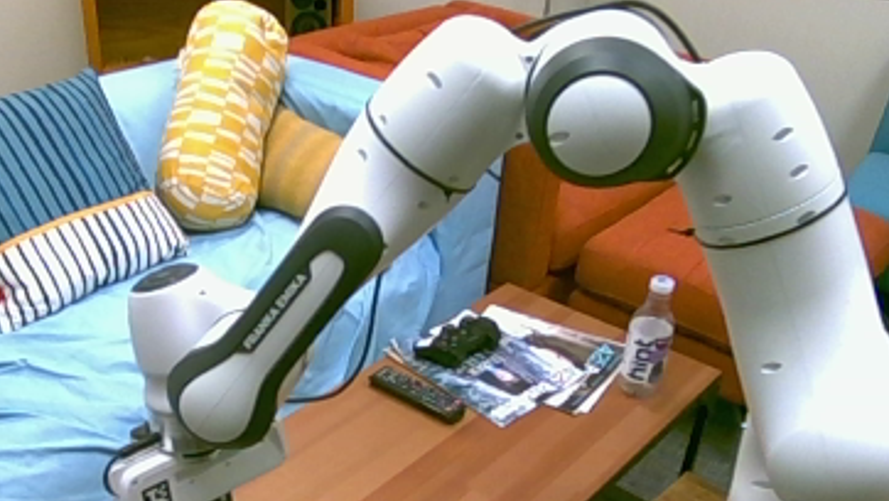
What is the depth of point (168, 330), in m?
0.92
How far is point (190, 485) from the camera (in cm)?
101.2
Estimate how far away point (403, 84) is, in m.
0.77
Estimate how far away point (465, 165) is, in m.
0.78
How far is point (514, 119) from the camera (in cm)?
76.5
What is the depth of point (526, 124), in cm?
76.9
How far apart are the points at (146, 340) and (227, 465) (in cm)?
17.9
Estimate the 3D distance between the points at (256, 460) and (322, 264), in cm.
33.5
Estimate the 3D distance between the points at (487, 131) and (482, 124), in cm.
0.8
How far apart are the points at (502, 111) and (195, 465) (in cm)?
47.8
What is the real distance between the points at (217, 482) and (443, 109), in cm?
47.2
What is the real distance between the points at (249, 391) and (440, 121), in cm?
27.2
